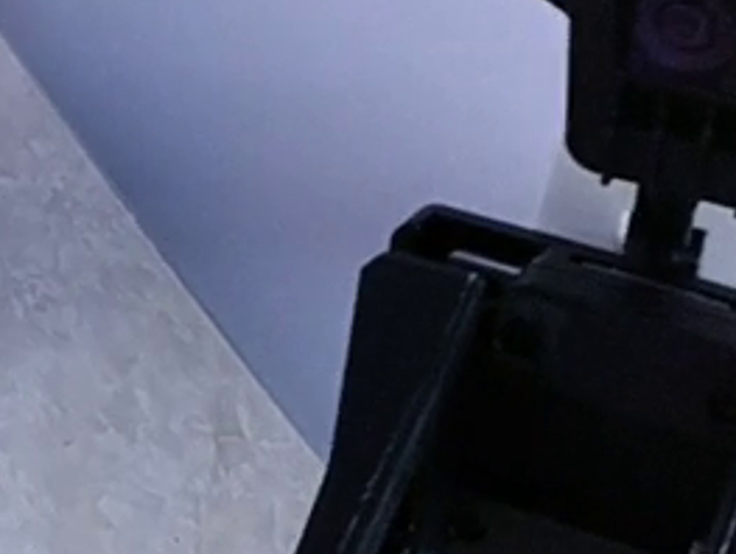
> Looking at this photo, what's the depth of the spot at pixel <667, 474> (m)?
about 0.156 m
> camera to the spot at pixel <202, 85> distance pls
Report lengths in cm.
about 66.8 cm
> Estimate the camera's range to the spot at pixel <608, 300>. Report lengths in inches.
about 6.3 in
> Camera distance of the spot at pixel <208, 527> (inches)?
about 18.9 in
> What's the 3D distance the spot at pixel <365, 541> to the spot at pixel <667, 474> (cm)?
about 5.3 cm
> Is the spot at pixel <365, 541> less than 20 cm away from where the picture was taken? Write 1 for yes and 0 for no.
1
